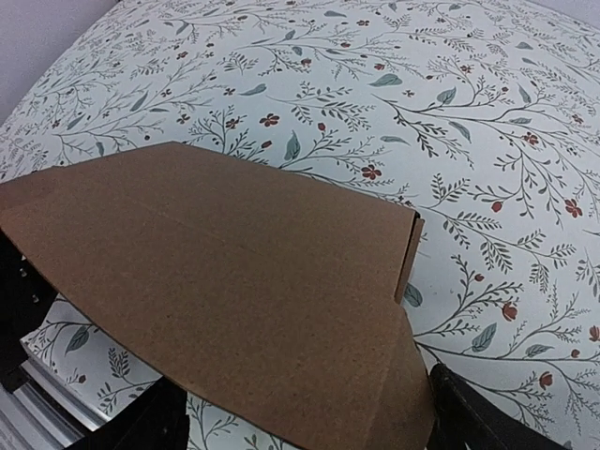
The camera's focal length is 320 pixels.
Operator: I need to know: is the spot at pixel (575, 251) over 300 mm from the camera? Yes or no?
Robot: no
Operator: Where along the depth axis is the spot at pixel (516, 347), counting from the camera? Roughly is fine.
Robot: about 165 mm
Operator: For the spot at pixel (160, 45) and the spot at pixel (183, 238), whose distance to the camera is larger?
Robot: the spot at pixel (160, 45)
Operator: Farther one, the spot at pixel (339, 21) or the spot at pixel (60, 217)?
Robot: the spot at pixel (339, 21)
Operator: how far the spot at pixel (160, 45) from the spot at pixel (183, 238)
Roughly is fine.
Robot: about 420 mm
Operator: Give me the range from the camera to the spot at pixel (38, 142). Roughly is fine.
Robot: about 336 mm
